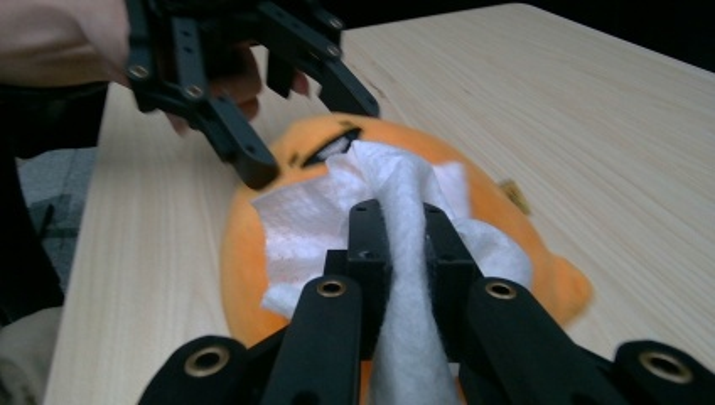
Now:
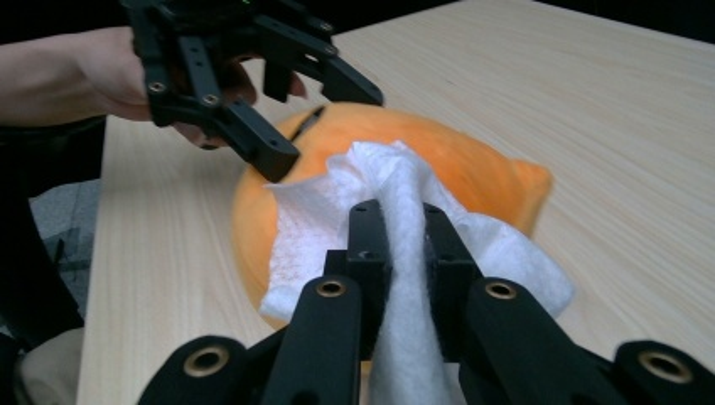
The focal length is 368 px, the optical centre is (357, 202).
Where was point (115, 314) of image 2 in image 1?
[96, 305]
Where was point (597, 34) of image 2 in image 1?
[622, 58]
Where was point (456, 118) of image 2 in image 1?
[471, 131]
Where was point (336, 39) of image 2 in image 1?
[350, 34]
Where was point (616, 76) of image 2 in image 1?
[638, 105]
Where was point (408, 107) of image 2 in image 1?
[423, 113]
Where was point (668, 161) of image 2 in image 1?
[688, 201]
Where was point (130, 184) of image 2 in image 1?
[126, 164]
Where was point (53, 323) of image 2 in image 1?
[32, 297]
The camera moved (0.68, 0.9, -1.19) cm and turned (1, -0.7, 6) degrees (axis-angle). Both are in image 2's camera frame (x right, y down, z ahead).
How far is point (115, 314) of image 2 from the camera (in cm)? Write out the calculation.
Same point in image 1: (96, 305)
Lens distortion: small
Corrected for the turn = (96, 305) rotated by (-1, 0.7, -6) degrees = (114, 338)
Parallax in y = 338 - 314 = 24 px
Pixels from centre = 338 - 202 = 136 px
Depth = (focal length * move down - pixels from centre * move ahead) / parallax = (368 * 0.9 - 136 * (-1.19)) / 24 = (331.2 - (-161.84)) / 24 = 493.04 / 24 = 20.5 cm
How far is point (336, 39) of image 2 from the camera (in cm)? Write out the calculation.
Same point in image 1: (350, 34)
Lens distortion: small
Corrected for the turn = (350, 34) rotated by (-1, 0.7, -6) degrees = (337, 43)
Parallax in y = 43 - 39 = 4 px, too small to triangulate
Depth by eye: about 52.5 cm
